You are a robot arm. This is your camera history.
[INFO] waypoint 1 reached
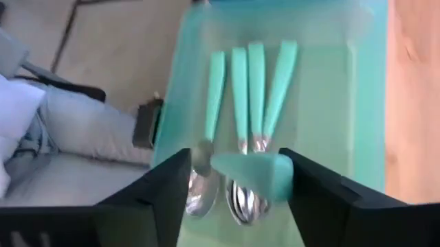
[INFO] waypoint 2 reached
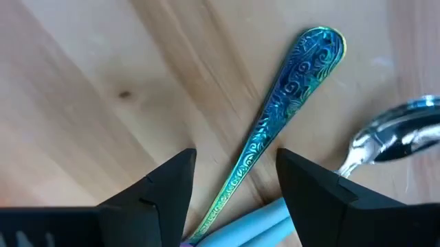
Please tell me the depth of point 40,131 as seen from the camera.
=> Roughly 9.9 cm.
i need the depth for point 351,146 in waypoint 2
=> The camera is 10.3 cm from point 351,146 in waypoint 2.
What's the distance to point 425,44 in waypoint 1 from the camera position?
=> Roughly 21.5 cm.
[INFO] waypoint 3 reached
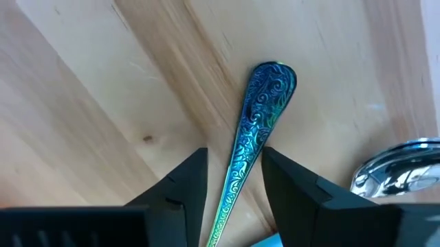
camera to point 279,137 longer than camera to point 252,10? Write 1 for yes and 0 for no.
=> 1
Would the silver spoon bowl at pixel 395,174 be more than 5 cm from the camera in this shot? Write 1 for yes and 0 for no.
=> 1
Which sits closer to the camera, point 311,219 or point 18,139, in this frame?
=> That's point 311,219.
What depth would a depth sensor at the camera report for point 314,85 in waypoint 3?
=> Close to 9.1 cm.
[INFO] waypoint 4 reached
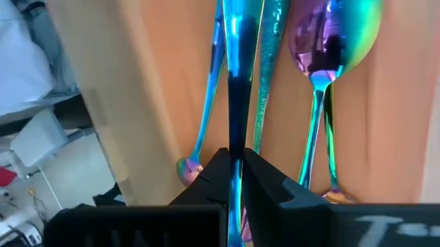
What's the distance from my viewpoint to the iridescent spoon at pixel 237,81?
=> I'd say 9.0 cm.
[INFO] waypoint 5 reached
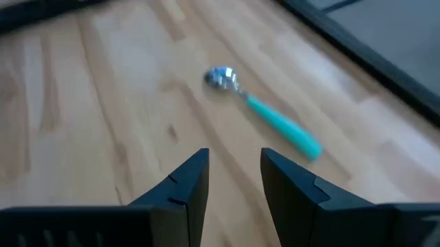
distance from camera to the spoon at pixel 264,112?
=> I'd say 28.0 cm.
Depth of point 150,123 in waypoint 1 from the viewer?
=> I'd say 23.2 cm.
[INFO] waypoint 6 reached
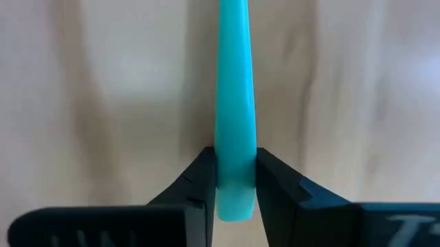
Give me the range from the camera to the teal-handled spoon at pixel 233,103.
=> Close to 8.9 cm.
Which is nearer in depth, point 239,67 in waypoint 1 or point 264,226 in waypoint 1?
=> That would be point 264,226 in waypoint 1.
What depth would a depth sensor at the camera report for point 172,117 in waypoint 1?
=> Roughly 24.7 cm from the viewpoint.
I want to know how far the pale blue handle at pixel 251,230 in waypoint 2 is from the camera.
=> The camera is 12.3 cm from the pale blue handle at pixel 251,230 in waypoint 2.
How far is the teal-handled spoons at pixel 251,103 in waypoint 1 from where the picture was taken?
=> Looks like 24.4 cm.
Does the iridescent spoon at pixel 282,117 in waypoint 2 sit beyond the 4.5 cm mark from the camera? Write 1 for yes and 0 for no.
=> 1
